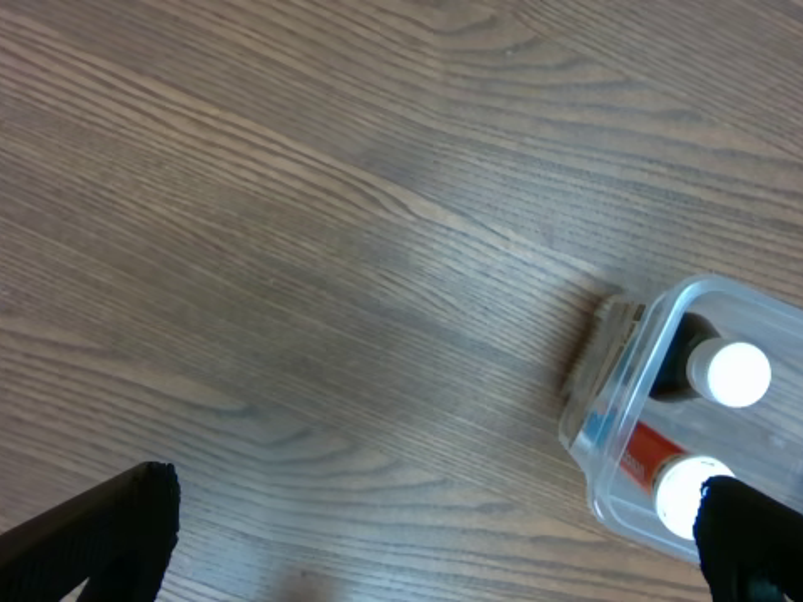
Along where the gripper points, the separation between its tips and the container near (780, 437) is 221 mm.
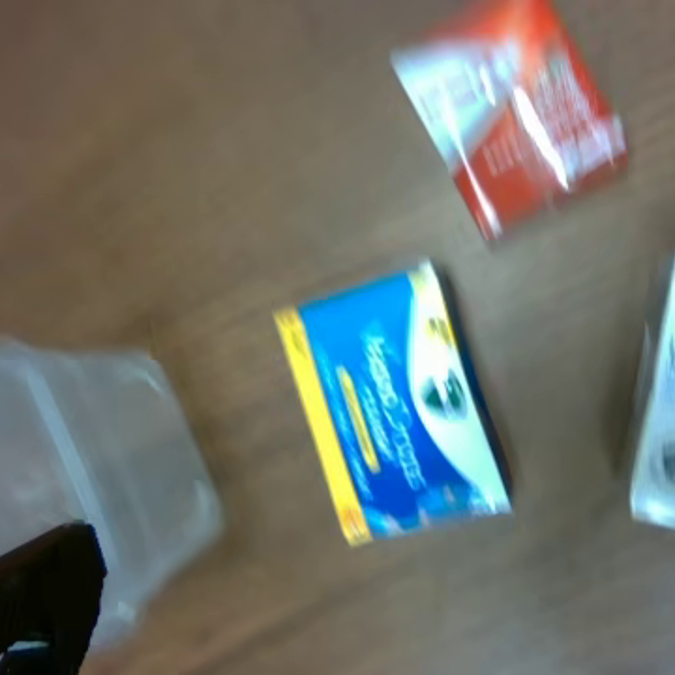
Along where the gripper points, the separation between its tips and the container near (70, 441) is 135 mm.
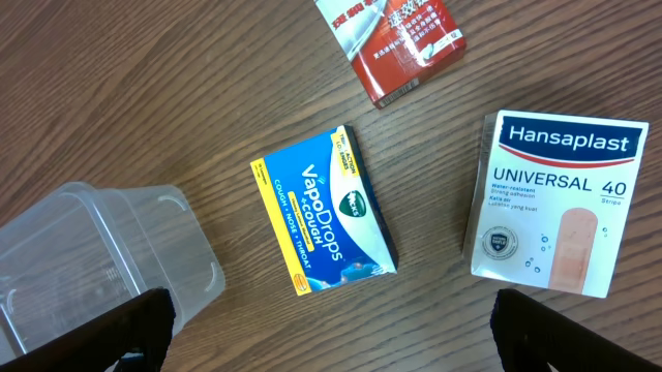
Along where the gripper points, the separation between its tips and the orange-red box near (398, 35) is 170 mm.
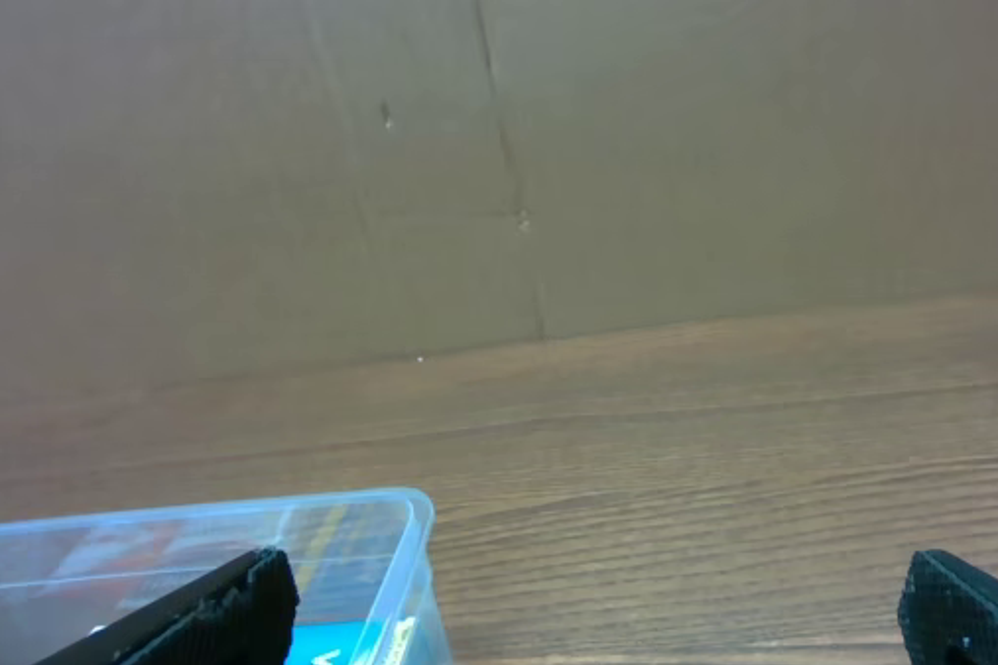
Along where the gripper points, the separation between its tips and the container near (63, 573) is 159 mm.
